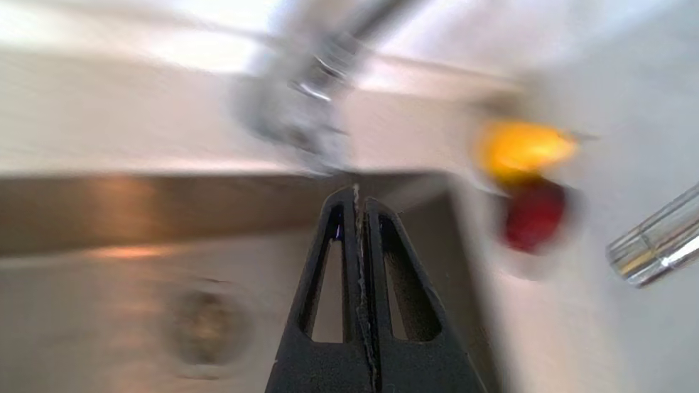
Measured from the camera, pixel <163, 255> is 50.0 cm away.
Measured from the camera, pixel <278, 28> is 36.3 cm away.
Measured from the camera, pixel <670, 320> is 50.7 cm away.
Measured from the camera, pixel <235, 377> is 50.8 cm away.
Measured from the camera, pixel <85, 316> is 43.0 cm away.
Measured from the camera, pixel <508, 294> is 54.2 cm away.
